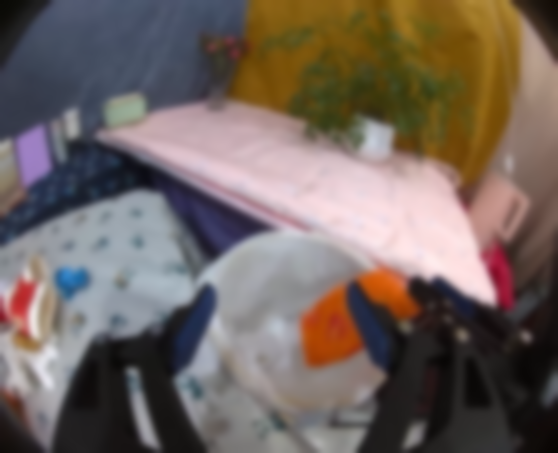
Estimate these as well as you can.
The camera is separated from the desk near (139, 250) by 0.268 m.
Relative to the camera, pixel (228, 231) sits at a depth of 0.671 m.
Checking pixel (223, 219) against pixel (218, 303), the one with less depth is pixel (218, 303).
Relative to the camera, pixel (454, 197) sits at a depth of 0.560 m.
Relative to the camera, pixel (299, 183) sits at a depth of 0.419 m.
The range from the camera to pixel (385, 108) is 0.547 m.
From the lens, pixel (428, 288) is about 0.134 m away.
